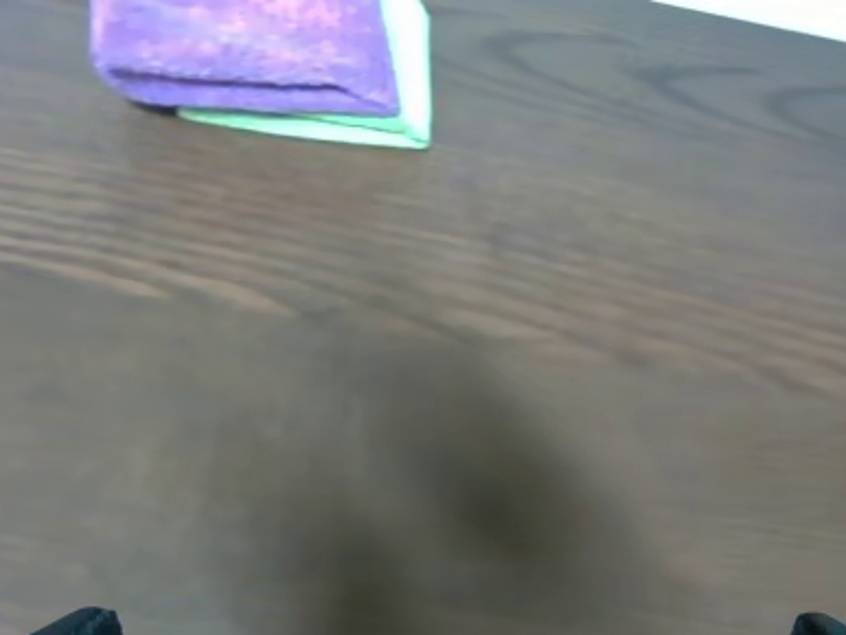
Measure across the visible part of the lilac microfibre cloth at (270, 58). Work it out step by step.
Actual size ≈ 14.4 cm
Endpoints: (95, 58), (391, 58)
Size in the image = 391 − 95 = 296 px
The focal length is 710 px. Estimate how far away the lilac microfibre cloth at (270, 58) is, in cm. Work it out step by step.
Depth = focal length × actual size ÷ size in the image = 710 × 14.4 ÷ 296 = 34.5 cm
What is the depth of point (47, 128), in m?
0.373
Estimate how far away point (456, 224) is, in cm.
38.8
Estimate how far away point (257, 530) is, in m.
0.285
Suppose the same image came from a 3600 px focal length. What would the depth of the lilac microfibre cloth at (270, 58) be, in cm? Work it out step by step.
Depth = focal length × actual size ÷ size in the image = 3600 × 14.4 ÷ 296 = 175.1 cm
